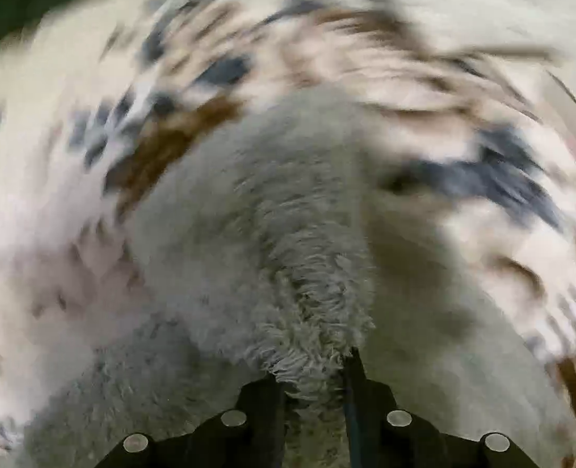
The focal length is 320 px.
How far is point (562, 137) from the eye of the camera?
147mm

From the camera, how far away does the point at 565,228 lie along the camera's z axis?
12.7cm

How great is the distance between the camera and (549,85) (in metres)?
0.160

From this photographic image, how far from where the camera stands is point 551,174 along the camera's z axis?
0.137m

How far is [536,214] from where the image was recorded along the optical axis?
12.8 centimetres
